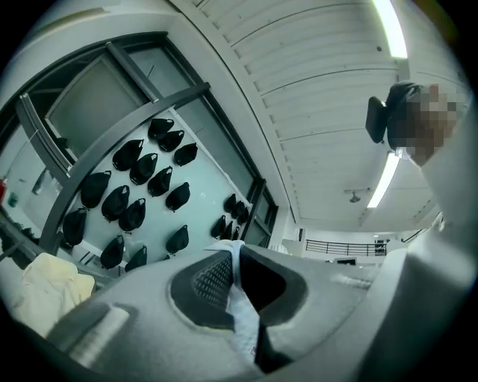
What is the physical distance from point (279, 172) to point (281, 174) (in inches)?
2.37

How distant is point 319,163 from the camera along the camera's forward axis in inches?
64.53

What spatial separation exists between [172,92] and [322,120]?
1.815 m

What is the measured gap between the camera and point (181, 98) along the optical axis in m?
0.791

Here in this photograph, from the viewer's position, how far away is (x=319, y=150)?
1480 millimetres

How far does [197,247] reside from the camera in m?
1.031

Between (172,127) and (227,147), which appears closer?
(172,127)

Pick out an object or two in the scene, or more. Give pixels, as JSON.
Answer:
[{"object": "cloth", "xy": [244, 313]}]

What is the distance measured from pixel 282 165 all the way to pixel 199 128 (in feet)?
4.782

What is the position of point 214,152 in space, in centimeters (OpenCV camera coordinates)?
(-26.8, -45.2, 135.2)

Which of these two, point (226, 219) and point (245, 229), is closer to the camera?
point (226, 219)

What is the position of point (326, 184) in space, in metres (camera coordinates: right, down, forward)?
(1.795, -0.084, 1.912)

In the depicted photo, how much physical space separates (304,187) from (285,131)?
132.1cm

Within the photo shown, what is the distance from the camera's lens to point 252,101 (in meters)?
1.178

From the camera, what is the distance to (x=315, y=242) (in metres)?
6.523

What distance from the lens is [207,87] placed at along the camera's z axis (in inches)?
40.21

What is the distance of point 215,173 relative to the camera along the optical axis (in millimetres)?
1254

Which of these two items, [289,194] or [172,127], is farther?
[289,194]
